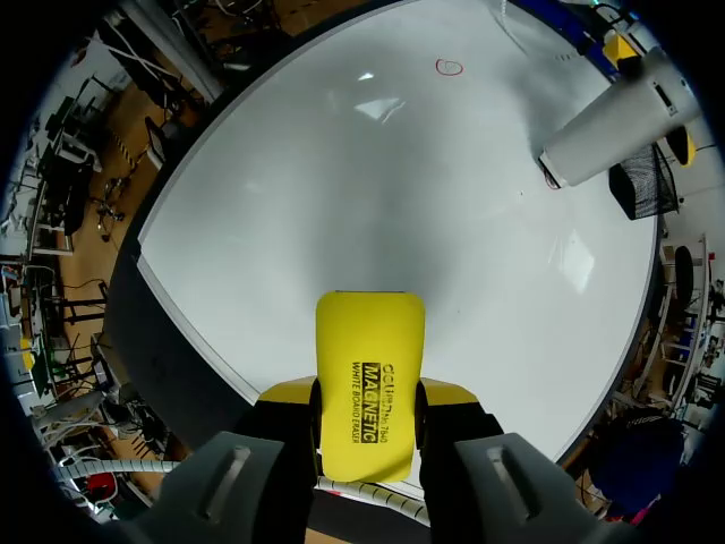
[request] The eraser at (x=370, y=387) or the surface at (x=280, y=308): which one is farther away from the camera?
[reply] the surface at (x=280, y=308)
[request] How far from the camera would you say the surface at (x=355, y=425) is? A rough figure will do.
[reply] 9cm
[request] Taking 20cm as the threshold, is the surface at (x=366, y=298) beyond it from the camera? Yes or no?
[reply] no
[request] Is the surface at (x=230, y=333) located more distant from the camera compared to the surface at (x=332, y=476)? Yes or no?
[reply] yes
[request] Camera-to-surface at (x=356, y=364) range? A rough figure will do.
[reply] 9cm
